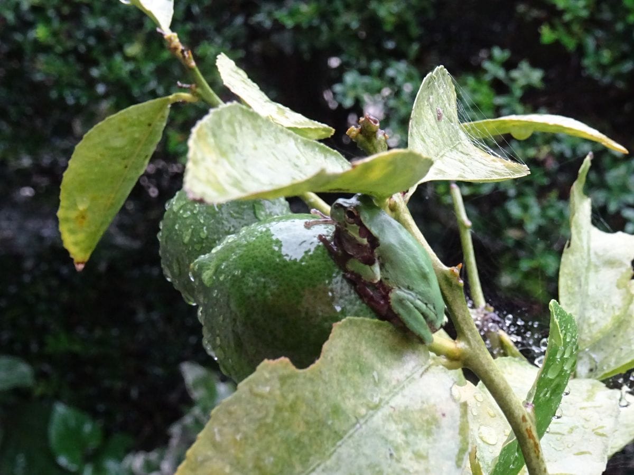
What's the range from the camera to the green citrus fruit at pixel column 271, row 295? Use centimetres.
24.5cm
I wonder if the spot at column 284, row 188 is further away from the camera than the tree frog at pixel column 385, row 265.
No
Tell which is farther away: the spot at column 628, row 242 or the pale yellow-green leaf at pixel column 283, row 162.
The spot at column 628, row 242
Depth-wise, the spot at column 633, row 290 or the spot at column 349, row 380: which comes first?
The spot at column 349, row 380
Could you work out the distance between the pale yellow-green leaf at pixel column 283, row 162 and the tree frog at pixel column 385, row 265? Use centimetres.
4.7cm
